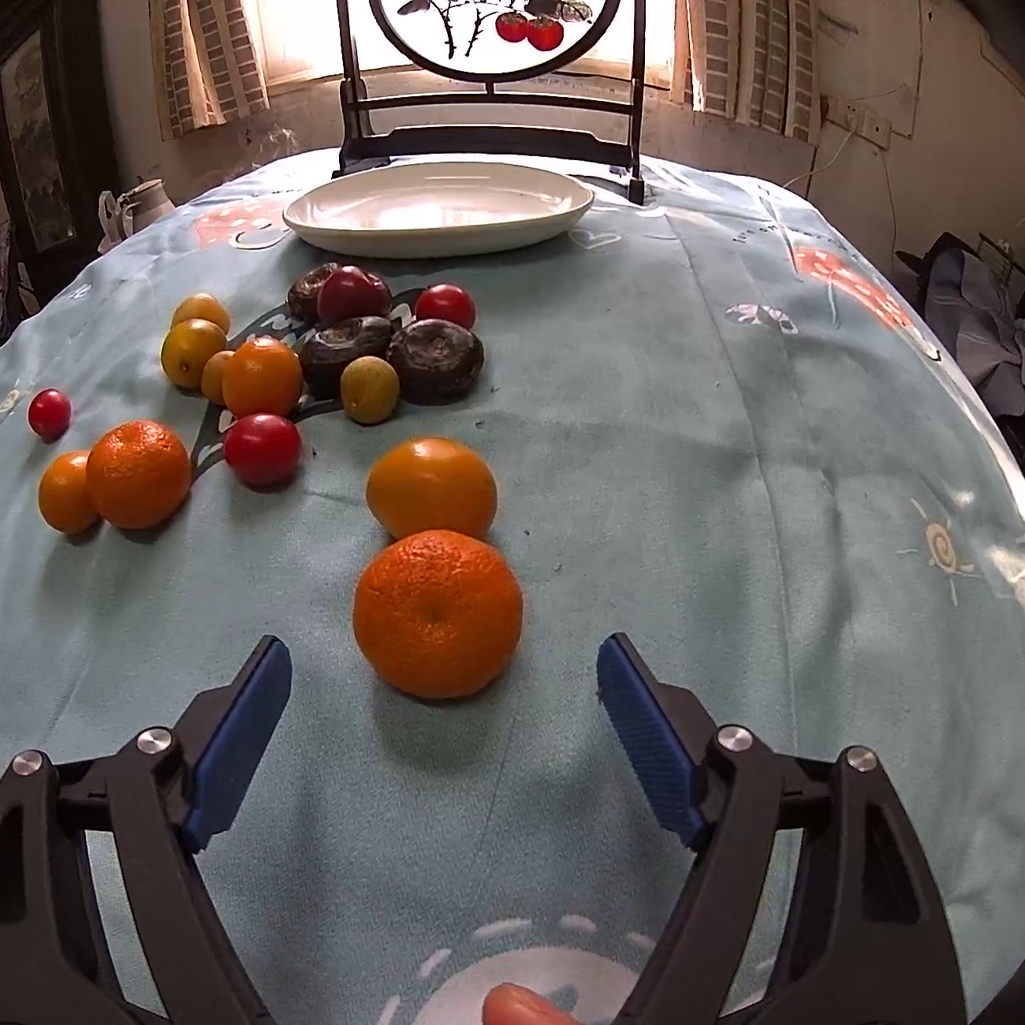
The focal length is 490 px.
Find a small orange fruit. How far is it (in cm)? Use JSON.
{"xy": [436, 617], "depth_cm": 11.4}
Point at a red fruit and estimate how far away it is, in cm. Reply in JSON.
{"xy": [261, 446], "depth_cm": 17.3}
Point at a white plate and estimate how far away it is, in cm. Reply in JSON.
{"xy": [453, 208], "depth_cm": 37.0}
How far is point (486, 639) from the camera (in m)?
0.115
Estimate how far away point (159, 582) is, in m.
0.158
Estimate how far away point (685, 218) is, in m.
0.354
